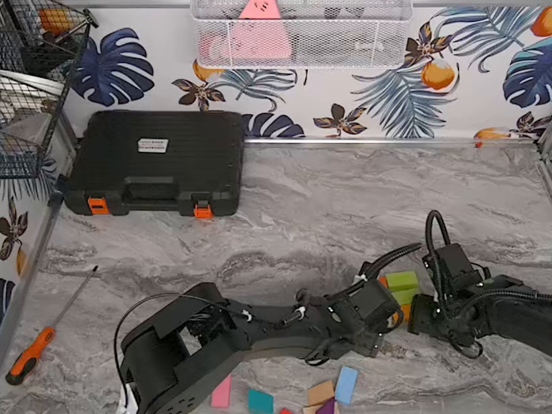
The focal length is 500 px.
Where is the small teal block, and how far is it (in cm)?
(260, 402), 85.7 cm
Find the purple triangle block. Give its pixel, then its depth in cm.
(325, 412), 80.9 cm
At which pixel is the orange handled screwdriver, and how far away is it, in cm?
(21, 368), 86.5 cm
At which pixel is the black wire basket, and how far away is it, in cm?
(17, 55), 95.8 cm
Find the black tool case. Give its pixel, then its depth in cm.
(138, 163), 111.8 cm
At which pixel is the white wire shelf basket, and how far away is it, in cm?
(369, 23), 86.3 cm
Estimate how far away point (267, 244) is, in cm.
105.9
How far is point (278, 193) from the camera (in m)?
1.150
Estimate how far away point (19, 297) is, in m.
1.023
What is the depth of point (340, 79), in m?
1.140
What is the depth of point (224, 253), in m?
1.041
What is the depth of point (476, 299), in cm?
65.2
